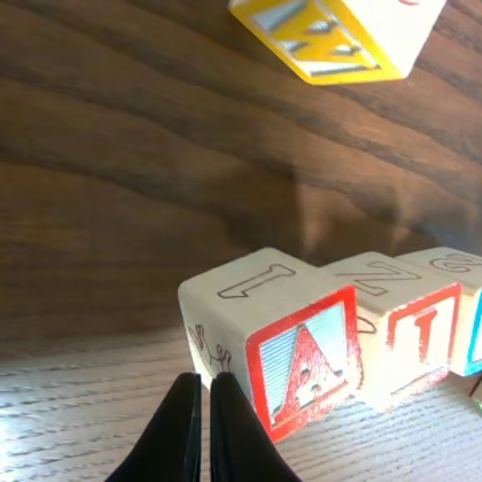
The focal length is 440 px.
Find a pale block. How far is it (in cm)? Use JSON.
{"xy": [406, 296], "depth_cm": 10.8}
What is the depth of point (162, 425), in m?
0.069
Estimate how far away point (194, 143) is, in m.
0.100
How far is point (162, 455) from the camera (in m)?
0.060
